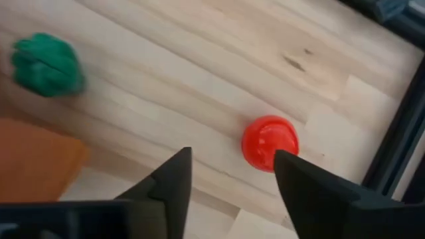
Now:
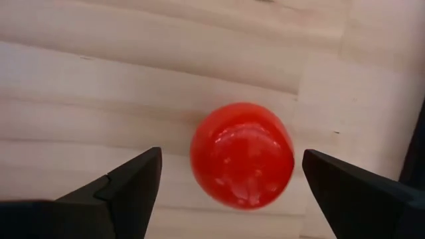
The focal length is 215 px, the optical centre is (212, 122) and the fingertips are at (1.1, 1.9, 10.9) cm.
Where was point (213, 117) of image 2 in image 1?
[259, 119]
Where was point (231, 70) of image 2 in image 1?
[271, 98]
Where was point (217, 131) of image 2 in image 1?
[261, 127]
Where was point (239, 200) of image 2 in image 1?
[265, 163]
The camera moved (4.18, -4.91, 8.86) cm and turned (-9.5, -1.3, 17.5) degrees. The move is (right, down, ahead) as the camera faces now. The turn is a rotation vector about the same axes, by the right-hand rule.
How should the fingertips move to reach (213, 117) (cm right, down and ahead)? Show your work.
In image 1: (259, 119)
Lens distortion: small
Corrected for the turn = (259, 119) rotated by (9.5, 1.3, -17.5) degrees = (256, 68)
Disparity in y = 68 − 117 = -49 px
Pixels from centre = 68 − 122 = -54 px
Depth = (focal length × move down − pixels from centre × move ahead) ÷ disparity = (215 × (-4.91) − (-54) × 8.86) ÷ (-49) = (-1055.65 − (-478.44)) ÷ (-49) = -577.21 ÷ (-49) = 11.8 cm
Right of the camera = (x − centre x) × depth ÷ focal length = (213 − 212) × 11.8 ÷ 215 = 0.1 cm
Down from the camera = (y − centre y) × depth ÷ focal length = (117 − 122) × 11.8 ÷ 215 = -0.3 cm
Offset = (right, down, depth) − fingertips = (0.1, -0.3, 11.8) − (1.1, 1.9, 10.9) = (-1.0, -2.2, 0.9) cm
Between the fingers? no
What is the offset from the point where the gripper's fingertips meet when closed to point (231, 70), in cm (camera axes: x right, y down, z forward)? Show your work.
In image 1: (271, 98)
Lens distortion: small
Corrected for the turn = (271, 98) rotated by (9.5, 1.3, -17.5) degrees = (263, 43)
Disparity in x = 263 − 231 = 32 px
Pixels from centre = 263 − 212 = 51 px
Depth = (focal length × move right − pixels from centre × move ahead) ÷ disparity = (215 × 4.18 − 51 × 8.86) ÷ 32 = (898.7 − 451.86) ÷ 32 = 446.84 ÷ 32 = 14.0 cm
Right of the camera = (x − centre x) × depth ÷ focal length = (231 − 212) × 14.0 ÷ 215 = 1.2 cm
Down from the camera = (y − centre y) × depth ÷ focal length = (70 − 122) × 14.0 ÷ 215 = -3.4 cm
Offset = (right, down, depth) − fingertips = (1.2, -3.4, 14.0) − (1.1, 1.9, 10.9) = (0.1, -5.3, 3.1) cm
Between the fingers? no
